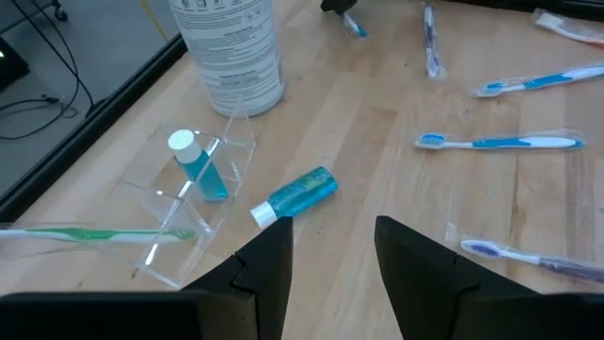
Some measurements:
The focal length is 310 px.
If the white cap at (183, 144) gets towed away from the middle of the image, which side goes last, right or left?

Right

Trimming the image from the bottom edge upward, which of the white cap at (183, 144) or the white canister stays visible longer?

The white canister

